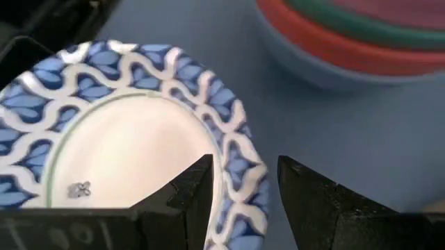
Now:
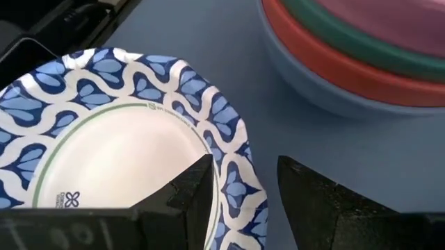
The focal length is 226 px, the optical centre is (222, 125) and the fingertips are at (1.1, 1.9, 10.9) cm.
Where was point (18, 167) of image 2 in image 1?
[28, 162]
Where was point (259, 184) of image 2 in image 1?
[259, 159]
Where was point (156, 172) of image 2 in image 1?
[161, 160]
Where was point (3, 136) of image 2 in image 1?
[11, 133]
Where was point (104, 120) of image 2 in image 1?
[105, 112]
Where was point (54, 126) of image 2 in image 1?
[57, 121]
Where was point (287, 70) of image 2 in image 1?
[283, 54]
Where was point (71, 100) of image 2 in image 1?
[72, 94]
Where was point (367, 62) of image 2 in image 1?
[363, 41]
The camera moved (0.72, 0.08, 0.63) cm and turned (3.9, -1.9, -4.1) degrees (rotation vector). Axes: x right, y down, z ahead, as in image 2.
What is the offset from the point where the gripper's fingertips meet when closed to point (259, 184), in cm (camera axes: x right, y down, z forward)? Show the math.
Same point in image 1: (259, 159)
Lens distortion: small, but the shift is too small to rely on once the turn is undone
Depth by eye ≈ 11.1 cm
Right of the camera = (x - centre x) × depth / focal length = (259 - 222) × 11.1 / 226 = 1.8 cm
Down from the camera = (y - centre y) × depth / focal length = (184 - 125) × 11.1 / 226 = 2.9 cm
Offset = (right, down, depth) - fingertips = (1.8, 2.9, 11.1) - (1.1, 1.9, 10.9) = (0.7, 1.0, 0.2) cm
Is that point where the fingertips would close? maybe
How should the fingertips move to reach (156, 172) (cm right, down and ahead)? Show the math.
Same point in image 1: (161, 160)
Lens distortion: small
Without the rotation = (161, 160) rotated by (-3.9, 1.9, 4.1) degrees = (165, 171)
Disparity in x = 165 - 156 = 9 px, too small to triangulate
Depth by eye ≈ 15.1 cm
Right of the camera = (x - centre x) × depth / focal length = (156 - 222) × 15.1 / 226 = -4.4 cm
Down from the camera = (y - centre y) × depth / focal length = (172 - 125) × 15.1 / 226 = 3.1 cm
Offset = (right, down, depth) - fingertips = (-4.4, 3.1, 15.1) - (1.1, 1.9, 10.9) = (-5.5, 1.2, 4.2) cm
Is that point where the fingertips would close? no
